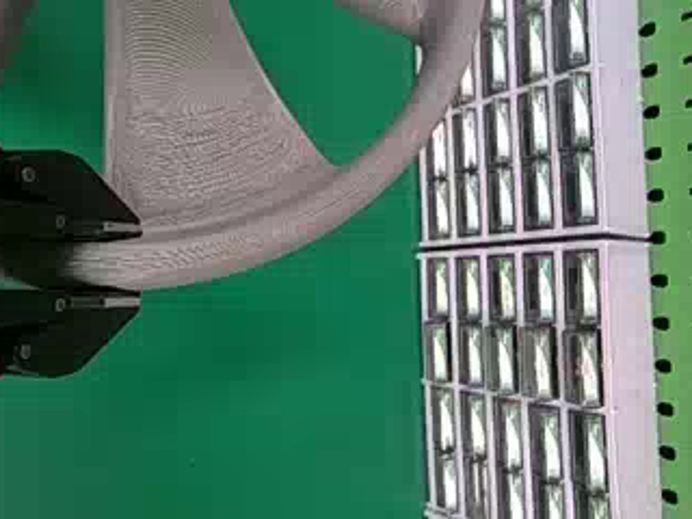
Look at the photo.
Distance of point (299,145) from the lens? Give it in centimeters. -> 16.6 centimeters
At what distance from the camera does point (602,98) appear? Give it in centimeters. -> 47.6 centimeters
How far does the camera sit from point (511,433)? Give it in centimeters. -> 52.0 centimeters
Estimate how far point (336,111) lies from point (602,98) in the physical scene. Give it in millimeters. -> 277 millimeters
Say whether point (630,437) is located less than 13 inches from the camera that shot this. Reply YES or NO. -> NO
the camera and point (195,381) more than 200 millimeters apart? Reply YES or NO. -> YES
